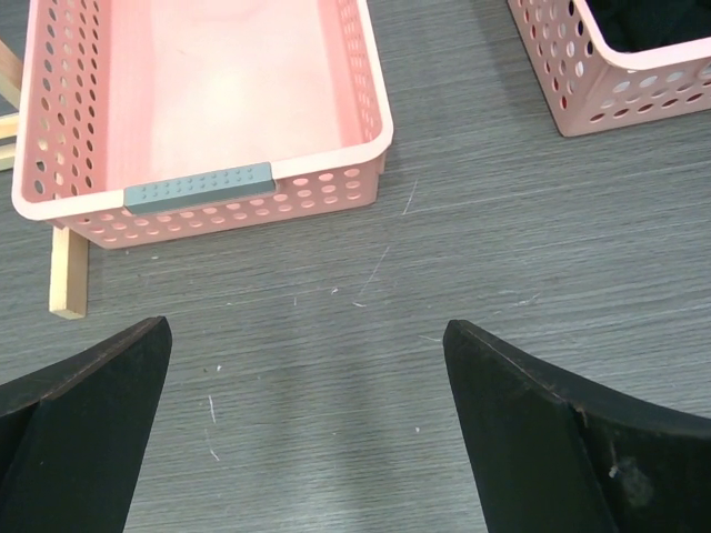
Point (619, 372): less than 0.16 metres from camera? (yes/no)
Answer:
No
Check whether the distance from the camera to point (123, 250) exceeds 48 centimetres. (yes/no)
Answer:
No
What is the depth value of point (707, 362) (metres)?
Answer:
0.285 metres
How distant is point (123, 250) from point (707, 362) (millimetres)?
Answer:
366 millimetres
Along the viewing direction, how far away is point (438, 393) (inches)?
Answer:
11.2 inches
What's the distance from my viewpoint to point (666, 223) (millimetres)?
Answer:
313 millimetres
